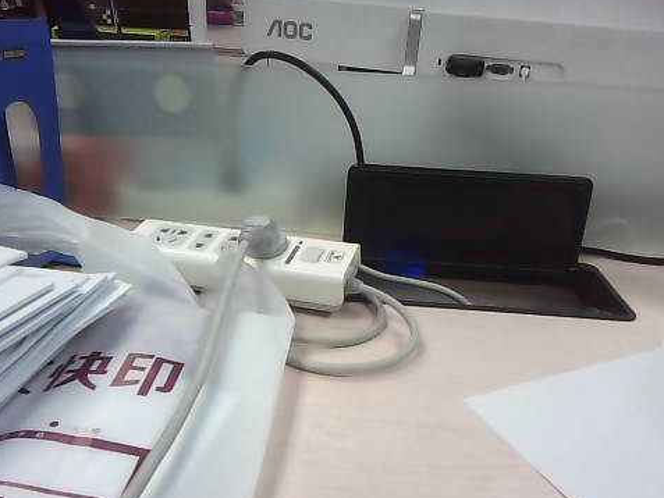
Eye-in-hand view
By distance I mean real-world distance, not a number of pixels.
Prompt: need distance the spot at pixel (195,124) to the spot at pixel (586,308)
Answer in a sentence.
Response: Between the spot at pixel (195,124) and the spot at pixel (586,308), the distance is 0.398 m.

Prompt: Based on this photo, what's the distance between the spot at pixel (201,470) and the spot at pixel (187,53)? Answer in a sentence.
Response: The estimated distance from the spot at pixel (187,53) to the spot at pixel (201,470) is 0.419 m.

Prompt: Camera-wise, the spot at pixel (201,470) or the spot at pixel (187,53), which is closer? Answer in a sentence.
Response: Looking at the spot at pixel (201,470) and the spot at pixel (187,53), the camera sits closer to the spot at pixel (201,470).

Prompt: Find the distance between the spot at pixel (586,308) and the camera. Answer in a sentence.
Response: The distance between the lens and the spot at pixel (586,308) is 0.544 m.

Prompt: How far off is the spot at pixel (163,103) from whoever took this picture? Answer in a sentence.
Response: The spot at pixel (163,103) has a depth from the camera of 0.614 m.

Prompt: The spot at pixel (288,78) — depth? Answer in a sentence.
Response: The picture puts the spot at pixel (288,78) at a depth of 0.597 m.

